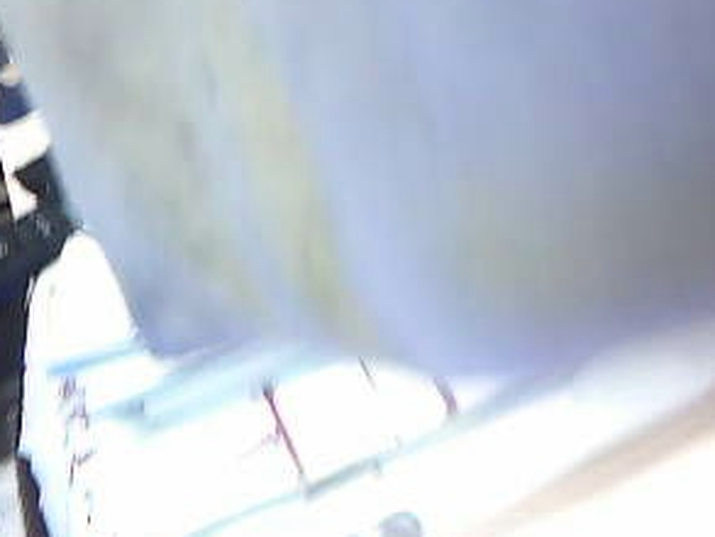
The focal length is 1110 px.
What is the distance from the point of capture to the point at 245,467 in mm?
651

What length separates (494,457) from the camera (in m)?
0.61

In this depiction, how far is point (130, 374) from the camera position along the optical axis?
0.70 meters

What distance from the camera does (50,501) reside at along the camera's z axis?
0.70 m

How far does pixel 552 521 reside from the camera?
0.59m

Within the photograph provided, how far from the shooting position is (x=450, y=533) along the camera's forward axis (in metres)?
0.59

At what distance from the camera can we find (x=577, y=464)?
602 millimetres

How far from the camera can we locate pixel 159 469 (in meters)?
0.67

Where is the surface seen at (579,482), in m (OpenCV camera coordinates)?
(0.113, 0.109, 0.609)

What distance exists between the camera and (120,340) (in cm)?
69.8
